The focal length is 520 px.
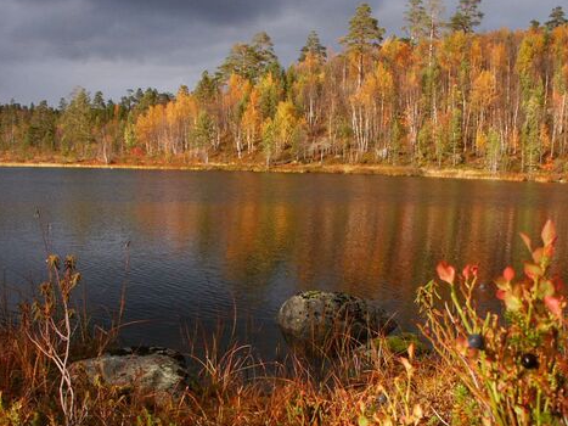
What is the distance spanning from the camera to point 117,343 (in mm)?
11605

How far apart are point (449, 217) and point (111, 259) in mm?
20398

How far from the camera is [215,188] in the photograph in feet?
169

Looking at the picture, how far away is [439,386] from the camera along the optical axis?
19.1 feet

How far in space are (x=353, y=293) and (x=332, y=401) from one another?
413 inches

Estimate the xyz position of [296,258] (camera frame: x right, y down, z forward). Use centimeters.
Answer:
(50, 183, 2071)

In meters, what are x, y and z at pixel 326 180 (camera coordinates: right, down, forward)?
(5.12, -3.86, 61.61)

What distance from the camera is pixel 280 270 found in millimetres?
18760

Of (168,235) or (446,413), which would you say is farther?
(168,235)

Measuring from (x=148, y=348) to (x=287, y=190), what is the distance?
3933 centimetres

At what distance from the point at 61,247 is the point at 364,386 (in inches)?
716

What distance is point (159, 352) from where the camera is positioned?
9161 millimetres

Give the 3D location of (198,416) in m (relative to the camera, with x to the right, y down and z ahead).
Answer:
(-0.91, 2.20, 5.63)

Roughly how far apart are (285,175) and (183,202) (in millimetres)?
33096

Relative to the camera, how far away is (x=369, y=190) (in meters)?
49.7

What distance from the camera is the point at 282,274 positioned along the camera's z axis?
18254mm

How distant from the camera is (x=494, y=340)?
93.6 inches

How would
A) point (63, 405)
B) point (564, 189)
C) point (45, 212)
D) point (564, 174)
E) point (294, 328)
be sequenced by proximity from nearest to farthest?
1. point (63, 405)
2. point (294, 328)
3. point (45, 212)
4. point (564, 189)
5. point (564, 174)

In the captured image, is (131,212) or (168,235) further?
(131,212)

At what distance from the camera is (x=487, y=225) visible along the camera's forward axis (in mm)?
28586

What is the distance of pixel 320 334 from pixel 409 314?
136 inches

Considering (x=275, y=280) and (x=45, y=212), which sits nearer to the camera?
(x=275, y=280)

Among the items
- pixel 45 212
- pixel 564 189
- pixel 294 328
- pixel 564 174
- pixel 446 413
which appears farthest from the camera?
pixel 564 174
